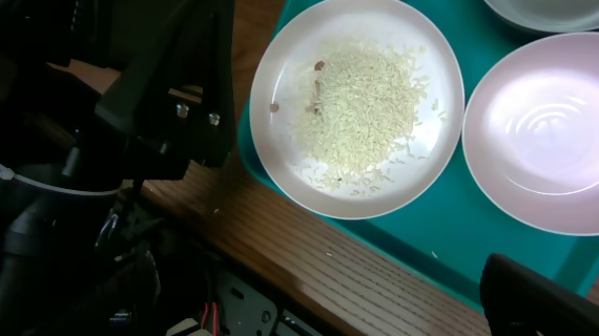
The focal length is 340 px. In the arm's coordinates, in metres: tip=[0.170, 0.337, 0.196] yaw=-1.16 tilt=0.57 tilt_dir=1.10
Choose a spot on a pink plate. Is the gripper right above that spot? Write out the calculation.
Pink plate: at (357, 106)
Going straight down, the gripper lands at: (408, 191)
Offset right in the image: about -0.042 m
Offset up in the image: about 0.069 m
Image right, in the arm's axes = (cos(yaw), sin(yaw)) = (cos(-1.16), sin(-1.16)) = (0.399, -0.917)
Image up, in the arm's axes = (-sin(yaw), cos(yaw)) = (0.917, 0.399)
Move = offset right * image right + offset up * image up = -0.042 * (0.399, -0.917) + 0.069 * (0.917, 0.399) = (0.047, 0.066) m
New position = tip + move = (0.170, 0.337) + (0.047, 0.066) = (0.217, 0.403) m
Length of the move = sqrt(0.047^2 + 0.066^2) = 0.081 m
Lined up (within 0.02 m)? 0.081 >= 0.02, so no
